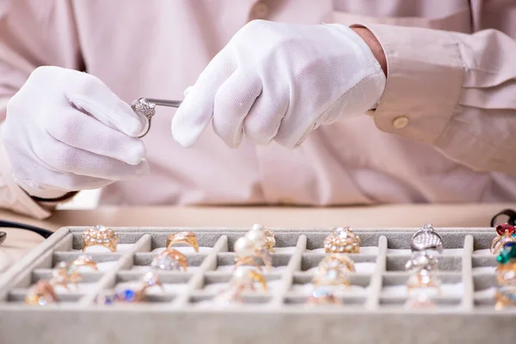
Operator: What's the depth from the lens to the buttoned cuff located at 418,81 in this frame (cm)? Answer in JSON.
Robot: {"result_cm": 68}
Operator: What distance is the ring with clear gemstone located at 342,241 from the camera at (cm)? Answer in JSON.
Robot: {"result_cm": 55}
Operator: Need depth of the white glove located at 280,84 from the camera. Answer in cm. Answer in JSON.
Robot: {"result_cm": 63}
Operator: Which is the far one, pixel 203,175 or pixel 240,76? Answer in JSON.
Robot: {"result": "pixel 203,175"}
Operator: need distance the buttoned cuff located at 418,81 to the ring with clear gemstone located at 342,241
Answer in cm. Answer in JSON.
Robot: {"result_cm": 18}
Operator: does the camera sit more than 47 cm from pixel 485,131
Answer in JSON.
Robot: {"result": true}
